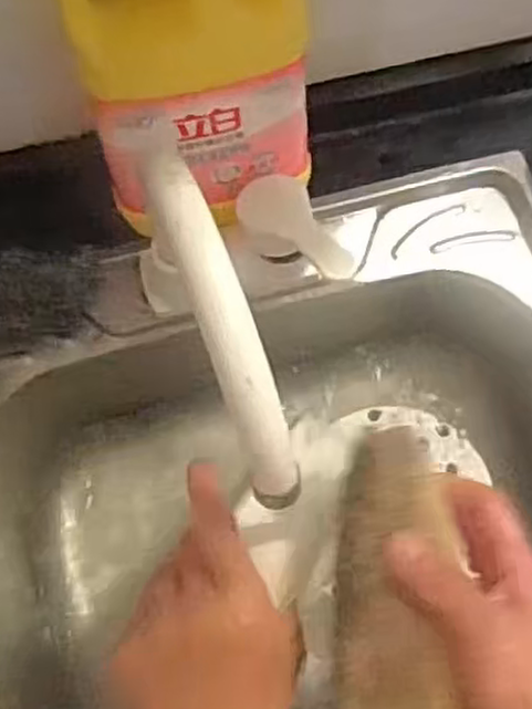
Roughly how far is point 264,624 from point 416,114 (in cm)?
46.5

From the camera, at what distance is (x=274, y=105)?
0.528 metres

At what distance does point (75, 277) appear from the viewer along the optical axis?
1.956 ft

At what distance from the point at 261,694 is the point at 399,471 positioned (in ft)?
0.408

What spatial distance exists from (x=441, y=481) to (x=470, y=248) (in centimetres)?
30.0

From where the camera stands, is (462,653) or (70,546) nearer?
(462,653)

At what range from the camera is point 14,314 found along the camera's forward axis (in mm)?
594

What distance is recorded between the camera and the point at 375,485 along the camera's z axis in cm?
38.3

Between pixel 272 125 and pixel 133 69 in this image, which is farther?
pixel 272 125

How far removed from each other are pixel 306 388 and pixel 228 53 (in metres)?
0.338

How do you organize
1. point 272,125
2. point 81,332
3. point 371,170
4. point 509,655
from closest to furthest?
point 509,655 < point 272,125 < point 81,332 < point 371,170

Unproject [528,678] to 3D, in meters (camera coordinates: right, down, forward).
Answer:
(0.110, 0.135, 0.329)

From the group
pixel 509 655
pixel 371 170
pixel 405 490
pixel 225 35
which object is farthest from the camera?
pixel 371 170

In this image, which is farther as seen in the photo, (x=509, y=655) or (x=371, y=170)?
(x=371, y=170)

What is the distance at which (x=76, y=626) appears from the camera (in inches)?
27.20

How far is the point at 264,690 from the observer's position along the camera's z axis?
388mm

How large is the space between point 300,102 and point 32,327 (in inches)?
10.04

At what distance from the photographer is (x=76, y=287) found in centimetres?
60.0

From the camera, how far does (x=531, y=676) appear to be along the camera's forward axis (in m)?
0.329

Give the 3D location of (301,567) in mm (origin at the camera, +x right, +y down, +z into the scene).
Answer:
(20, 117, 442)

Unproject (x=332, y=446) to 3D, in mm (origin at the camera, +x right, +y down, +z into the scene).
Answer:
(42, 56, 488)

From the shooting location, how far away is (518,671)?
0.330 meters

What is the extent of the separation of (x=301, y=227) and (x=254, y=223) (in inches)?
1.21
